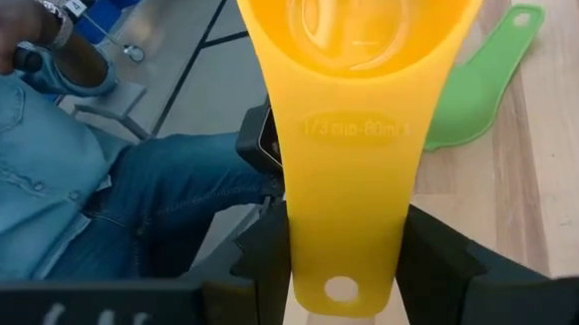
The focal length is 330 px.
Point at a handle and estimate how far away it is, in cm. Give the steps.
Position in the image: (495, 60)
Edges: (492, 30), (523, 54)
Size in pixels = √((523 − 492)² + (54 − 30)²) = 39 px
Real size ≈ 3.1 cm
Distance from the camera = focal length × real size ÷ size in pixels = 330 × 3.1 ÷ 39 = 26.2 cm
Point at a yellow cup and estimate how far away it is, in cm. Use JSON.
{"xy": [358, 34], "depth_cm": 7.7}
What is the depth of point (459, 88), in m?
0.221
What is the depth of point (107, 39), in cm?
265.8
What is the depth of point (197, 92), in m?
2.047
